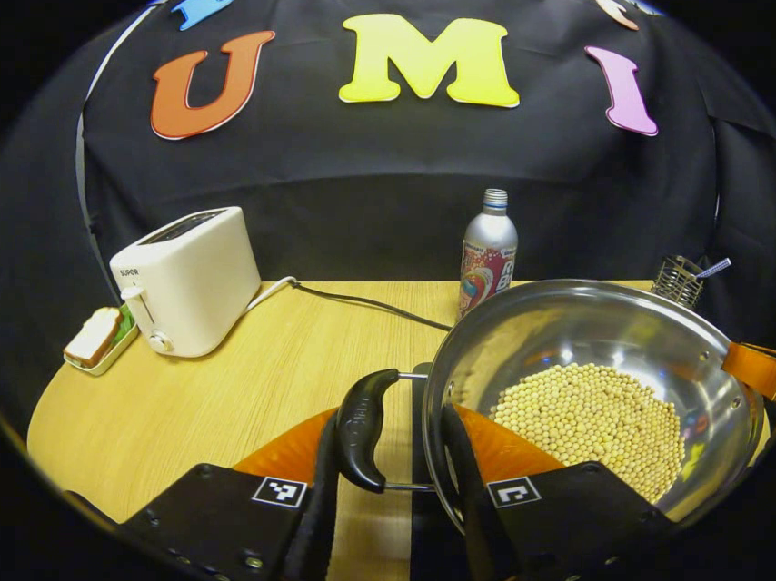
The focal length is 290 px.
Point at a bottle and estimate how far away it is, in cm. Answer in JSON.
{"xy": [491, 234], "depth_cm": 29.5}
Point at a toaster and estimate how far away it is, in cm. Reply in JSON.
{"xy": [184, 270], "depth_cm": 25.6}
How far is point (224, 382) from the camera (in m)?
0.269
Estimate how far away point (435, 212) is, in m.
0.550
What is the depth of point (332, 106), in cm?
43.4
